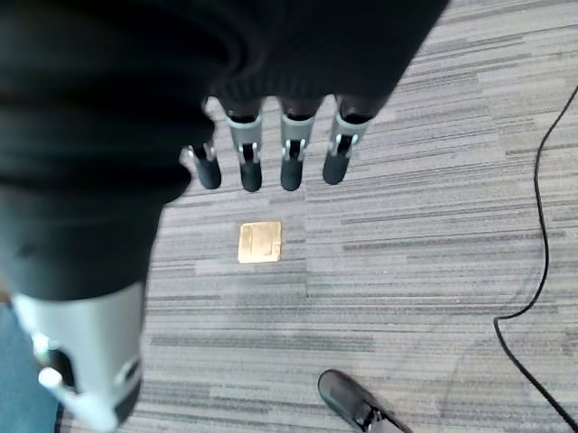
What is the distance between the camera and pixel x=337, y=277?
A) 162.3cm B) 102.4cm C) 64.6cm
C
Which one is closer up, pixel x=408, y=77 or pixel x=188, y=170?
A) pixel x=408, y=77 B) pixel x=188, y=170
B
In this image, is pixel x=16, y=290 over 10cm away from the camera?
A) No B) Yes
A
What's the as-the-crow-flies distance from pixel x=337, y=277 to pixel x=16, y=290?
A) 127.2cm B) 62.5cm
B
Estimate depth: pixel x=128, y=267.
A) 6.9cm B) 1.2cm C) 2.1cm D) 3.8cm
A
